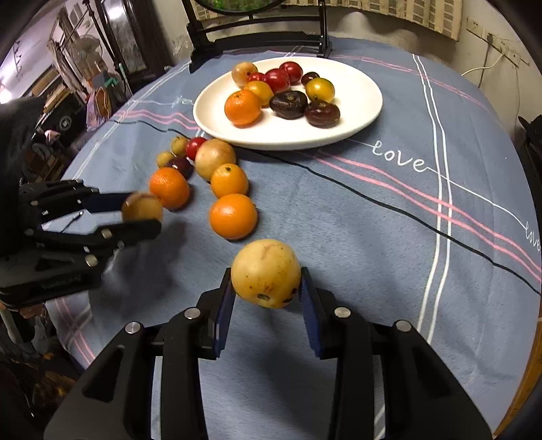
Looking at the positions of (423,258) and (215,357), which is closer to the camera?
(215,357)

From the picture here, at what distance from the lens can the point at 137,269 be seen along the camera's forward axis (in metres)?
0.181

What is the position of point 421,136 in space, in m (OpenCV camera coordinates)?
(0.193, -0.107, 0.193)

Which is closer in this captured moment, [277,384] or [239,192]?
[277,384]

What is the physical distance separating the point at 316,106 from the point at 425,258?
195 mm

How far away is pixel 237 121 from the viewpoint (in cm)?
22.9

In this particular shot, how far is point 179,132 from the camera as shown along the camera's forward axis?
0.272 m

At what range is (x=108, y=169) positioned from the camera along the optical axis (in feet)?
0.917

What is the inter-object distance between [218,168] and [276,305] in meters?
0.130

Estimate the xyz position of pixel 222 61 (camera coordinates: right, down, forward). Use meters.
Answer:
(-0.118, -0.408, 0.406)

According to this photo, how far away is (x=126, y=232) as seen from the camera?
0.391 ft

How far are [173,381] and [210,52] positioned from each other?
67.1 cm

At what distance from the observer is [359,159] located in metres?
0.196

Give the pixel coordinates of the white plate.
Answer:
(356,122)

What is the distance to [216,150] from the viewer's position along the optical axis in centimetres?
19.6

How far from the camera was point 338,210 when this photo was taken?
17.3 centimetres

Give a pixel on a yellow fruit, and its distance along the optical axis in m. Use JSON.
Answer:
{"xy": [266, 272], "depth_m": 0.097}

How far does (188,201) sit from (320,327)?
187 mm

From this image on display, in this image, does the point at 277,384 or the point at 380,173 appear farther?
the point at 380,173
